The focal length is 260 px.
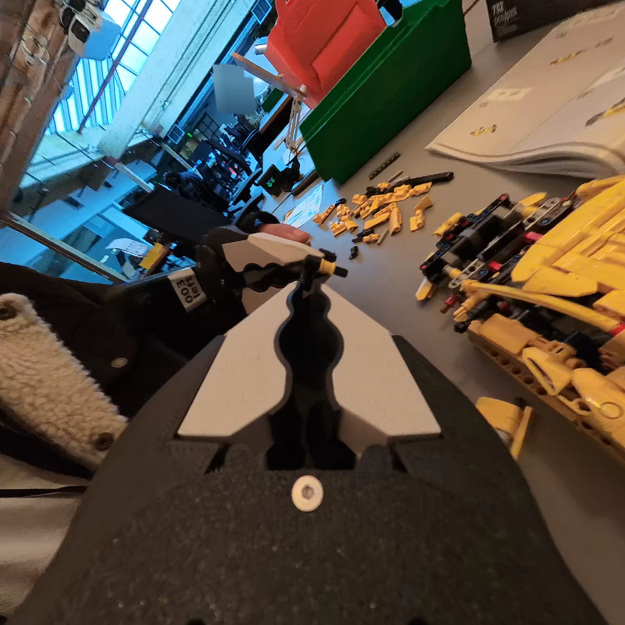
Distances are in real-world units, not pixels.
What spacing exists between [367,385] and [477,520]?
3.6 centimetres

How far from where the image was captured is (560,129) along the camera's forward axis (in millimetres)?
211

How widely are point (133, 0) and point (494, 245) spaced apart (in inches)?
279.73

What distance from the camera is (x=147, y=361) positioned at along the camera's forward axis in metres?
0.322

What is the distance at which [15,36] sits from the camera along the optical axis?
3.162m

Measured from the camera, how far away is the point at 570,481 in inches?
4.98

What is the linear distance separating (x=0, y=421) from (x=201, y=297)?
0.582ft

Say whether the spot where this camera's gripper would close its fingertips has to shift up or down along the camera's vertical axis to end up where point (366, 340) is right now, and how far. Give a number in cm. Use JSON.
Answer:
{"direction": "down", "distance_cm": 2.5}

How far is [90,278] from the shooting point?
16.025ft

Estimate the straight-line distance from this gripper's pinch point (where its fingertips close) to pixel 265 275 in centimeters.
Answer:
9.5

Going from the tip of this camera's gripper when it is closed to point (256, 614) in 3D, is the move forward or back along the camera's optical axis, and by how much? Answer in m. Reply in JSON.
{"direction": "back", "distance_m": 0.115}

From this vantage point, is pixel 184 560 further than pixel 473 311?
No

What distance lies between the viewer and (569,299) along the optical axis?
11.3cm

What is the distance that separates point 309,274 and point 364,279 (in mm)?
181

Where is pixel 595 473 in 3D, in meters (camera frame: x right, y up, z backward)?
(0.132, -0.076, -0.123)

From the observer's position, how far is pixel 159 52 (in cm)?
481.6

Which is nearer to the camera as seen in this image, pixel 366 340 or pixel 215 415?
pixel 215 415

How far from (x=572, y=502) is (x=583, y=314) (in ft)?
0.301

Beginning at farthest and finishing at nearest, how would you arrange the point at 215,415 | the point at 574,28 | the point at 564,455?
the point at 574,28 → the point at 564,455 → the point at 215,415

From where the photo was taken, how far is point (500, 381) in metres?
0.167

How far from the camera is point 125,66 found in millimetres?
4840

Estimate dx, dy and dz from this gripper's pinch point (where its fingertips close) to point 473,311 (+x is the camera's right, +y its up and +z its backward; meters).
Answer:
(0.096, -0.014, -0.002)

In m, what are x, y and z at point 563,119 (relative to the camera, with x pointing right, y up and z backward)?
(0.207, 0.159, -0.216)

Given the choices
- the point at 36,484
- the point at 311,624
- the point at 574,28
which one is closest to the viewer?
the point at 311,624

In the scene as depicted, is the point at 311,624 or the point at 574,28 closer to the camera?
the point at 311,624

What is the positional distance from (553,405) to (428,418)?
0.393 feet

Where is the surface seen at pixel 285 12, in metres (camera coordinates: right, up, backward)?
(-0.076, 0.840, -0.735)
